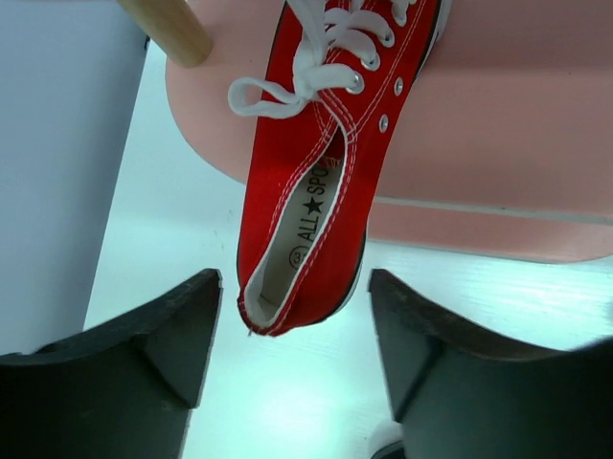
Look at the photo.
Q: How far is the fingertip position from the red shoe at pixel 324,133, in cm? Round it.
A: ~6 cm
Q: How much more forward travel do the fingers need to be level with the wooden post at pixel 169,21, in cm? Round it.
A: ~14 cm
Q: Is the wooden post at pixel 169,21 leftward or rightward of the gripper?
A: left
